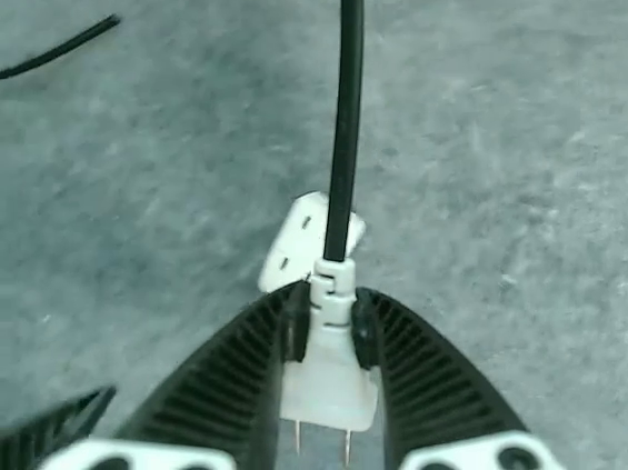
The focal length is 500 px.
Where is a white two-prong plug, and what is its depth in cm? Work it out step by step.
Location: (327, 389)
Edges: (328, 427), (337, 263)
Apparent span = √((337 − 328)² + (427 − 263)²) = 164 px
Actual span ≈ 4.3 cm
Depth = focal length × actual span ÷ apparent span = 500 × 4.3 ÷ 164 = 13.1 cm
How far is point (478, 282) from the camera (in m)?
0.220
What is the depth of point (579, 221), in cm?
21.2
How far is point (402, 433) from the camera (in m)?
0.084
